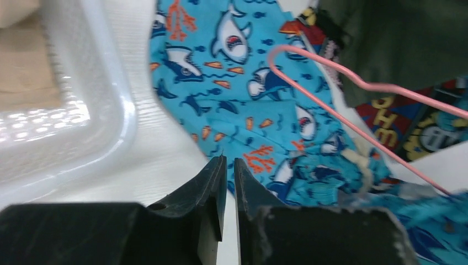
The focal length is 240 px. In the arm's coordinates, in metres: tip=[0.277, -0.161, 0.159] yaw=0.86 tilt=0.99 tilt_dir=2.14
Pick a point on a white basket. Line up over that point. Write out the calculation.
White basket: at (62, 143)
Going straight down, the gripper lands at: (184, 153)
Error right in the picture ≈ -0.124 m
Error up in the picture ≈ 0.012 m
Picture right, in the arm's axes = (cos(yaw), sin(yaw)) = (cos(0.86), sin(0.86)) = (0.652, 0.758)
Picture up, in the arm's axes = (-sin(yaw), cos(yaw)) = (-0.758, 0.652)
Move = error right × picture right + error up × picture up = -0.124 × (0.652, 0.758) + 0.012 × (-0.758, 0.652) = (-0.090, -0.086) m
Target = tip + move = (0.277, -0.161) + (-0.090, -0.086) = (0.187, -0.247) m
Length of the move = √((-0.090)² + (-0.086)²) = 0.124 m
Lined up before moving (within 0.02 m)? 0.124 ≥ 0.02, so no
